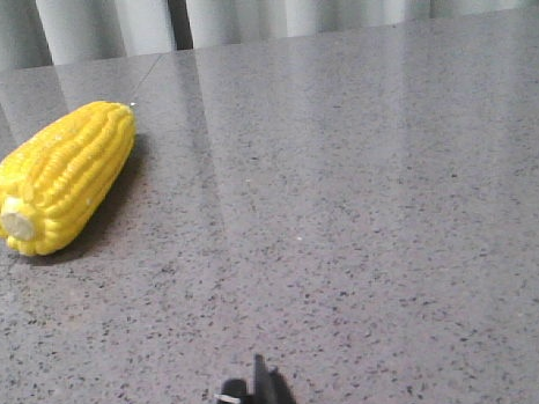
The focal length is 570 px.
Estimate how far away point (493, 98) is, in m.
0.415
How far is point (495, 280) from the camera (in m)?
0.236
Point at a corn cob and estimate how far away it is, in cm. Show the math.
Location: (58, 176)
Edges: (31, 138), (98, 205)
Size in pixels = sqrt((98 - 31)^2 + (205 - 138)^2) = 95 px
Actual size ≈ 5.1 cm
Depth = focal length * actual size / size in pixels = 570 * 5.1 / 95 = 30.6 cm
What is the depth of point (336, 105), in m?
0.447
